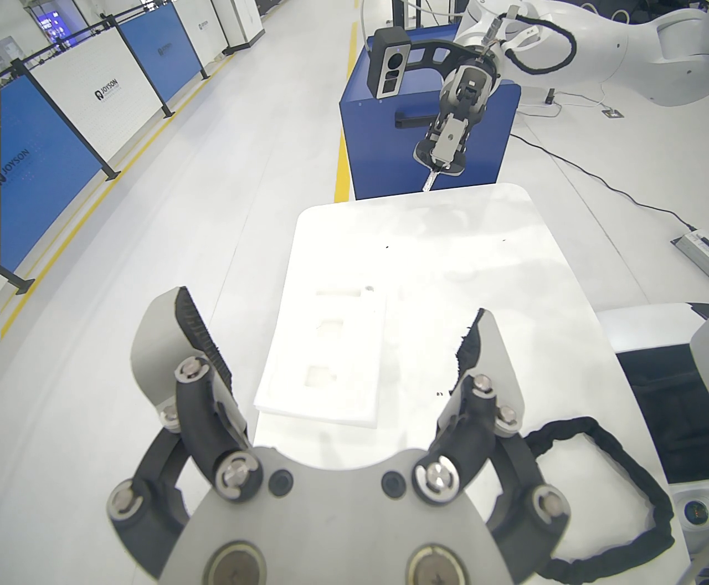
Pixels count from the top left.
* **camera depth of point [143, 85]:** 3.1 metres
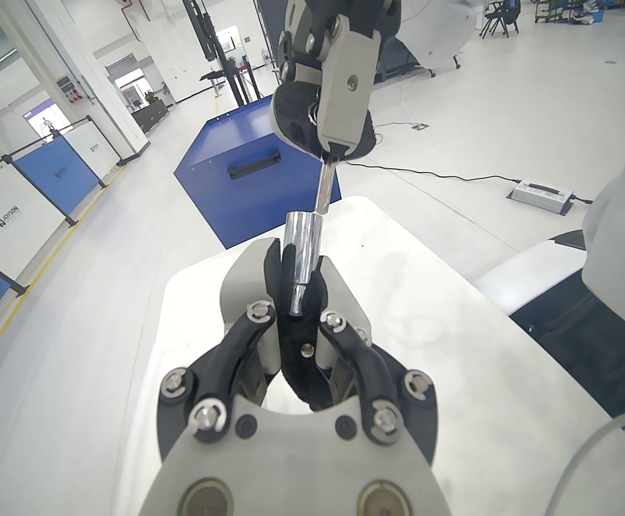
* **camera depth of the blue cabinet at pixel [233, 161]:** 0.6 metres
